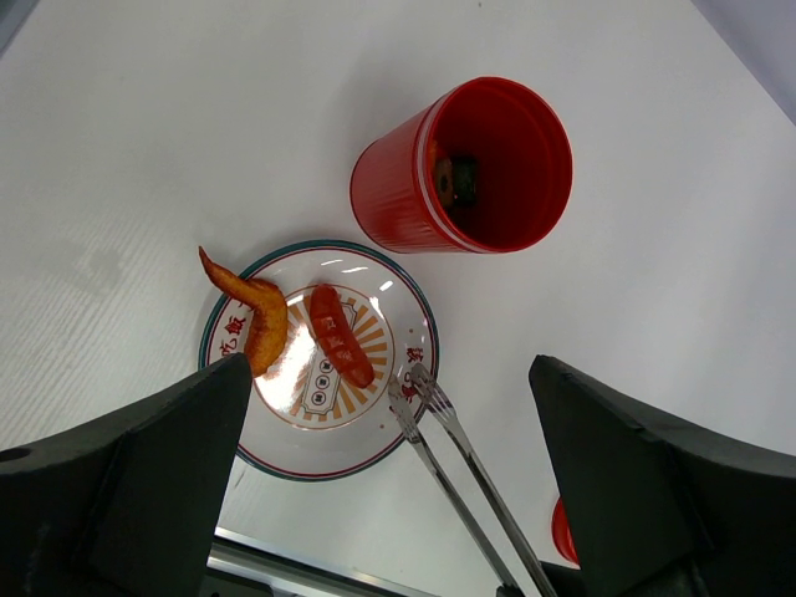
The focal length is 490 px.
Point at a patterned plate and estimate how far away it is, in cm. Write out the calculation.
Location: (314, 428)
Endpoints: (337, 477), (341, 242)
Span in the image = sqrt((341 - 337)**2 + (477 - 242)**2) = 235 px
Real span ~ 19.8 cm
Depth = focal length * real span / span in the image = 490 * 19.8 / 235 = 41.3 cm
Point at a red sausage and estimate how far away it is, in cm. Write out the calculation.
Location: (336, 336)
Endpoints: (314, 290), (361, 387)
Span in the image = sqrt((361 - 314)**2 + (387 - 290)**2) = 108 px
Real span ~ 9.1 cm
Depth = focal length * real span / span in the image = 490 * 9.1 / 108 = 41.3 cm
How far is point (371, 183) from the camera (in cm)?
36.8
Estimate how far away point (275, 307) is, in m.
0.372
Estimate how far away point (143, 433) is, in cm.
8.6
